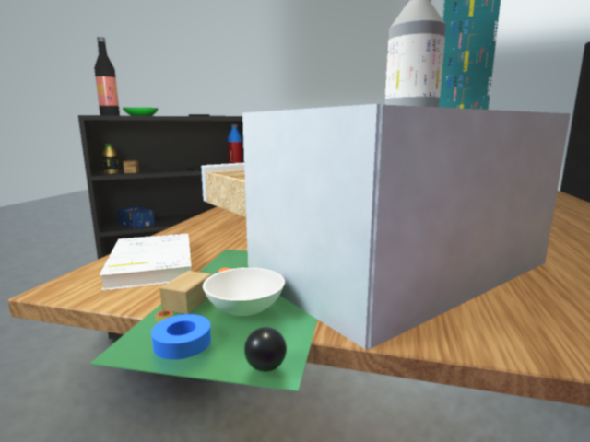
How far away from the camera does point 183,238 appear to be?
73.9 centimetres

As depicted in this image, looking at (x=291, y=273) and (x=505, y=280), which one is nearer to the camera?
(x=291, y=273)

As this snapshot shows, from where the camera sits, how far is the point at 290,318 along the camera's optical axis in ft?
1.58

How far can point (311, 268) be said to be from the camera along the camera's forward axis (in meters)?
0.47

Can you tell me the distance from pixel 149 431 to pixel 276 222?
3.409ft

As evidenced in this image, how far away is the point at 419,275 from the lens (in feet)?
1.46

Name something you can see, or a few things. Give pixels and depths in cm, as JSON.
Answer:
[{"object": "book", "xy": [147, 261], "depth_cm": 61.3}, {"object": "bowl", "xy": [243, 289], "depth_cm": 54.2}, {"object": "ball", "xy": [265, 349], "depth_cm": 35.7}]

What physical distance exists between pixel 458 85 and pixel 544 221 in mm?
285

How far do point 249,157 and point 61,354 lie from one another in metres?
1.55

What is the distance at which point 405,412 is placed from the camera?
4.164 feet

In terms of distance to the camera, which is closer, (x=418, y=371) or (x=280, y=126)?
(x=418, y=371)

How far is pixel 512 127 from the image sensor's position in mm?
505

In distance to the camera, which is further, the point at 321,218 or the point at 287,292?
the point at 287,292

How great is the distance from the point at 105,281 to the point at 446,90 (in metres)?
0.58

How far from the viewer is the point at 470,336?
0.44m

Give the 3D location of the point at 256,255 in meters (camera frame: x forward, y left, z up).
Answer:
(0.586, 0.060, -0.054)

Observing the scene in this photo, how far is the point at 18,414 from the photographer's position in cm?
126.2

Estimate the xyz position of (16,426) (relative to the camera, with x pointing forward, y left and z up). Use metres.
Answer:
(1.212, 0.902, -0.666)
